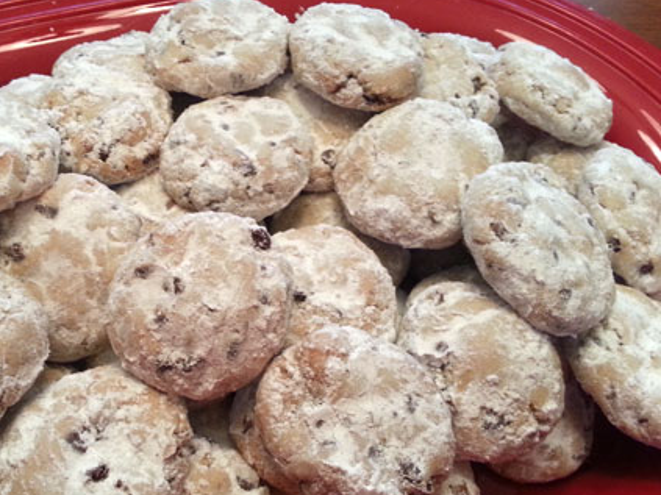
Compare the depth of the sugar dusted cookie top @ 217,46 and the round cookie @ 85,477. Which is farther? The sugar dusted cookie top.
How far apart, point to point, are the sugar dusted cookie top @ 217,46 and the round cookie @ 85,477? I get 14.6 centimeters.
